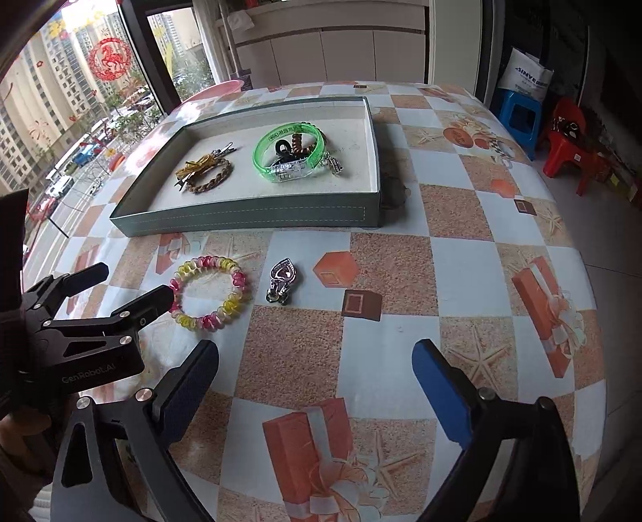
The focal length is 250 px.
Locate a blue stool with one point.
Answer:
(519,117)

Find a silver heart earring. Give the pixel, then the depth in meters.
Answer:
[281, 281], 0.172 meters

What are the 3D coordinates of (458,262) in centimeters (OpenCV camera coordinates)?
(10.9, -0.9, 16.5)

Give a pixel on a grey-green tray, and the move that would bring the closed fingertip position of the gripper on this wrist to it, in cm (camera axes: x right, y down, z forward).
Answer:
(248, 217), offset (-5.5, -8.3, 6.5)

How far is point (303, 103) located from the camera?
282 millimetres

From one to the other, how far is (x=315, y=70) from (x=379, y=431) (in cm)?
161.4

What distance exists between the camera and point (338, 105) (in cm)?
27.7

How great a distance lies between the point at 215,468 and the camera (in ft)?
0.373

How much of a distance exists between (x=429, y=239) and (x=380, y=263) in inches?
1.89

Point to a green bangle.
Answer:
[289, 153]

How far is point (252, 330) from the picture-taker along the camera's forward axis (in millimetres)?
162

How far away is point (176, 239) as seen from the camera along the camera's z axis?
0.719 ft

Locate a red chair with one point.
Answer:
[569,149]

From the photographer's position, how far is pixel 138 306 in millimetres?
128

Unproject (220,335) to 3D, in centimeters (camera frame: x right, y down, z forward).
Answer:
(-6.6, 4.4, 16.2)

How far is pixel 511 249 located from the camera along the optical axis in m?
0.161

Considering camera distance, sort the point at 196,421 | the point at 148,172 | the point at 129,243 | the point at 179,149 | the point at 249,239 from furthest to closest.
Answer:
the point at 179,149 → the point at 148,172 → the point at 129,243 → the point at 249,239 → the point at 196,421

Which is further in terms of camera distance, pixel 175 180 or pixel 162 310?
pixel 175 180

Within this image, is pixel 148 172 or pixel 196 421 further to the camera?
pixel 148 172

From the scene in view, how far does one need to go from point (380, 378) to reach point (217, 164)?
284 mm

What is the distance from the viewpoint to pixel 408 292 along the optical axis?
0.525 feet

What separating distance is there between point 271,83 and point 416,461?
1717 mm
